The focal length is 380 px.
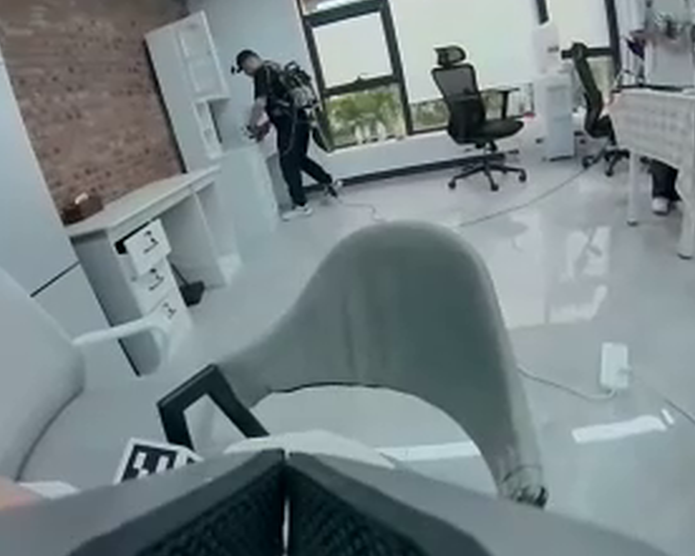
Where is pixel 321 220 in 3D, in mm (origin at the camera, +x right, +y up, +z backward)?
(-229, 509, -3314)

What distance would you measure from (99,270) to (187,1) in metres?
3.622

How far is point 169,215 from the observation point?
85.96 inches

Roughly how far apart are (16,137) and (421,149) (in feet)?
12.429

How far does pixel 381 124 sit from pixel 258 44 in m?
1.641

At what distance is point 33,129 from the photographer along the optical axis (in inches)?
59.39

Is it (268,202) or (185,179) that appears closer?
(185,179)

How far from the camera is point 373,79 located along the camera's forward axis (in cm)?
403.1

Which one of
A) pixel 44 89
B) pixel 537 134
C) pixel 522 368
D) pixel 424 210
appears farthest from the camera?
pixel 537 134

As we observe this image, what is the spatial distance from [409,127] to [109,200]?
10.916ft

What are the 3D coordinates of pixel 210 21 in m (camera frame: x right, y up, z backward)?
(-1.417, 2.806, -3.491)

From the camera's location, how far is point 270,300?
212.7 cm

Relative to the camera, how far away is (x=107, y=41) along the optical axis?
2.114 meters

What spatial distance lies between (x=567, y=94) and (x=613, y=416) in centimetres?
360.3

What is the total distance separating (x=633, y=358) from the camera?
1211 mm

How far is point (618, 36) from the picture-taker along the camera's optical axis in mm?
3612

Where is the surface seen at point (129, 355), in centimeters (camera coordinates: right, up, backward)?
(-102.8, -37.8, -161.6)

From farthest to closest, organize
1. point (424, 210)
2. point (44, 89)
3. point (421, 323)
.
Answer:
point (424, 210), point (44, 89), point (421, 323)

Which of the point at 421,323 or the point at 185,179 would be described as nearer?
the point at 421,323

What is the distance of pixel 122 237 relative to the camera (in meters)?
1.480

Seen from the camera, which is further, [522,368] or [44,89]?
[44,89]

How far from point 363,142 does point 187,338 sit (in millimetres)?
3269

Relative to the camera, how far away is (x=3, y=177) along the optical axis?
84.3 cm
